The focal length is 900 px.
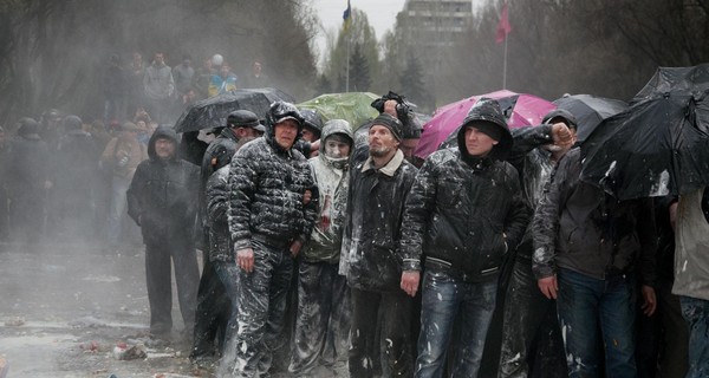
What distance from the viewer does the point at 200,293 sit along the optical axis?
7879 millimetres

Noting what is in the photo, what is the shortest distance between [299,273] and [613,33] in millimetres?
30330

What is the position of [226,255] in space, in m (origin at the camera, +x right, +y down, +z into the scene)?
(-1.05, 0.55, 7.32)

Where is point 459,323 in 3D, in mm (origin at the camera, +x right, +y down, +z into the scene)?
(706, 905, 6051)

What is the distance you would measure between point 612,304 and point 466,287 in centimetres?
92

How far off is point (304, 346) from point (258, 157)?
5.23ft

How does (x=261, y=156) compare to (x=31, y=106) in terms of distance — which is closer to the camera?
(x=261, y=156)

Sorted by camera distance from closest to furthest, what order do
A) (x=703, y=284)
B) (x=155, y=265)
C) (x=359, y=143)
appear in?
1. (x=703, y=284)
2. (x=359, y=143)
3. (x=155, y=265)

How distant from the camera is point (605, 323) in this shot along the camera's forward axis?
542 centimetres

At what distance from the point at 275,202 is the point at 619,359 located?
267 cm

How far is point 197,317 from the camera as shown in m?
7.78

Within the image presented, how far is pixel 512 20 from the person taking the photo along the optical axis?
179 ft

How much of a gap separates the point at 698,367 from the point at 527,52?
49.4m

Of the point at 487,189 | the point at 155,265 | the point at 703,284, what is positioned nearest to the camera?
the point at 703,284

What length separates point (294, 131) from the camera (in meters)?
6.78

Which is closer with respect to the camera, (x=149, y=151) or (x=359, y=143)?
(x=359, y=143)

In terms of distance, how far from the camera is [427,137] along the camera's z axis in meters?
8.62

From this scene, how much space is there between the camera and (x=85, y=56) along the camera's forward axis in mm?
22938

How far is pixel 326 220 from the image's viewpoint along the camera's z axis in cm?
717

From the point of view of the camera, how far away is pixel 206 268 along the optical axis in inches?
311

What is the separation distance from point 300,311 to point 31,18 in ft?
55.0

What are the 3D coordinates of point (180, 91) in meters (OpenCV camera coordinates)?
(-4.01, -2.24, 20.64)
